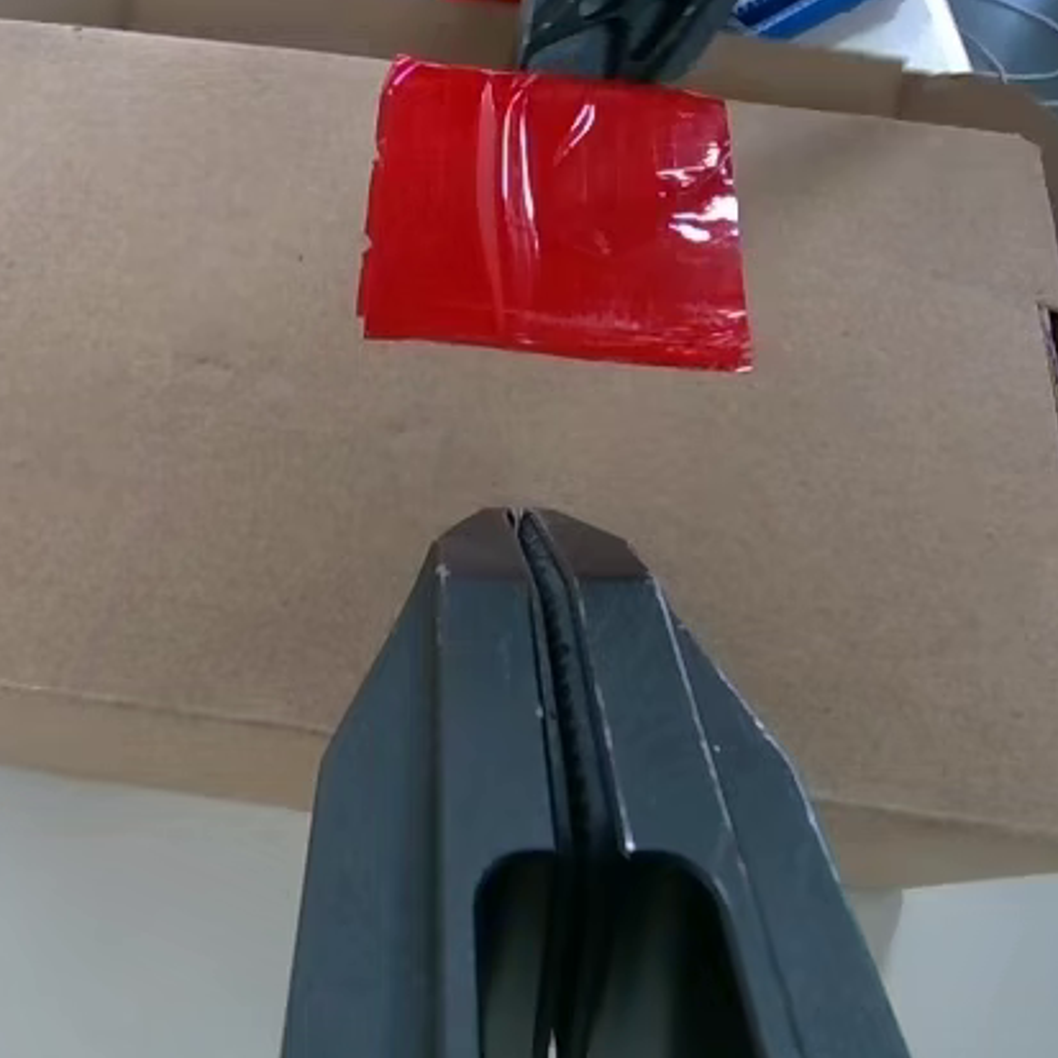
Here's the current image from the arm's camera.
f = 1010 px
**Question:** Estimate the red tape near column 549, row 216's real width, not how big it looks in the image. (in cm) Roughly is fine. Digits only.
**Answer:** 5

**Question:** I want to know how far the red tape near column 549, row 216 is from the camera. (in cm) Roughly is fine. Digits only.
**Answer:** 13

